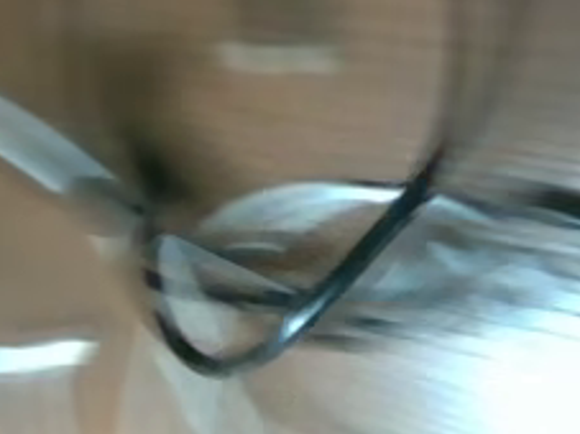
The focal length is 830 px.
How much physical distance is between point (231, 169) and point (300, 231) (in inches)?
1.02

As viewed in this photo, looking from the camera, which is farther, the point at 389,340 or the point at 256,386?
the point at 256,386

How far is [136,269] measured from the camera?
255 millimetres

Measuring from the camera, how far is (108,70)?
24.2cm

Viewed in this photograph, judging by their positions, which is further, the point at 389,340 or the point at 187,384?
the point at 187,384

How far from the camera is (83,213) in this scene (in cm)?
26.3

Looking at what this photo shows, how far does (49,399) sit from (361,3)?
0.185 m

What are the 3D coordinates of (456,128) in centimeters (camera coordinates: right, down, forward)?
(3.7, -1.9, 18.5)

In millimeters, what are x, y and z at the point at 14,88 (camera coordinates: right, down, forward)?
(-86, -40, 268)

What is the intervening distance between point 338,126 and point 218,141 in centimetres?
3.8

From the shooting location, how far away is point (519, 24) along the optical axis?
172 mm

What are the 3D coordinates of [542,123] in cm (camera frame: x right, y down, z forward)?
(5.3, -1.9, 17.3)

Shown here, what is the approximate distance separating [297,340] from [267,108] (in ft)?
0.206

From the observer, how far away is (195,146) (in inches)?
9.05

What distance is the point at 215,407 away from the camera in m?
0.249

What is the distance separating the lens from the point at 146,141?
0.240 meters

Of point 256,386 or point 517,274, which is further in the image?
point 256,386

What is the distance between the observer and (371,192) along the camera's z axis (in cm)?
20.1

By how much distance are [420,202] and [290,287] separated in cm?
4.7

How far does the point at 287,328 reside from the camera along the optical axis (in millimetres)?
226

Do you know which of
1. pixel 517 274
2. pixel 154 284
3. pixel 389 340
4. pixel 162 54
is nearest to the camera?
pixel 517 274

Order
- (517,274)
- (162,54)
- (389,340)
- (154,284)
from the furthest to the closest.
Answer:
1. (154,284)
2. (162,54)
3. (389,340)
4. (517,274)
